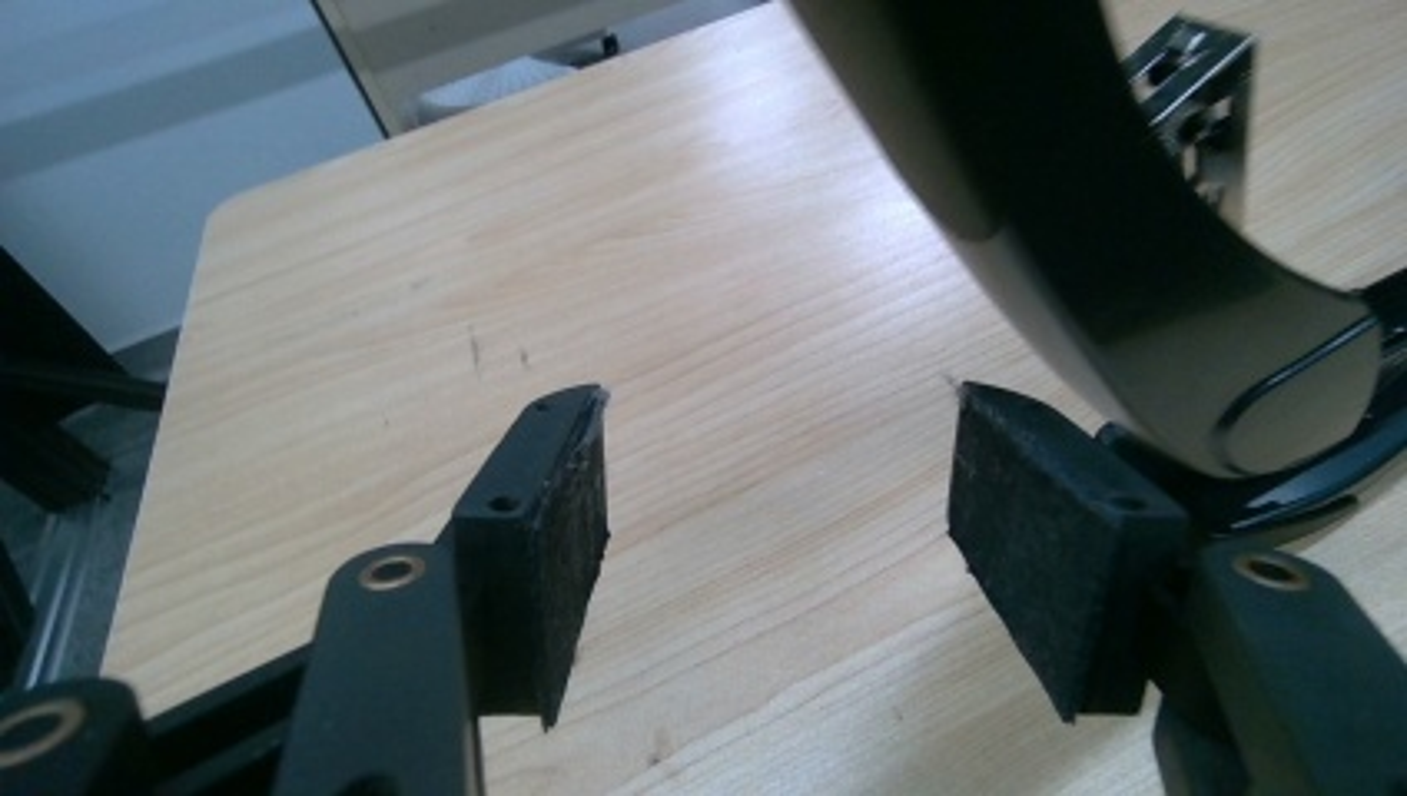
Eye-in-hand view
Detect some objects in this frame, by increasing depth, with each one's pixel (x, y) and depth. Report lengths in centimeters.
black metal bracket: [413, 645]; 7.3 cm
black curved plastic object: [1017, 124]; 8.5 cm

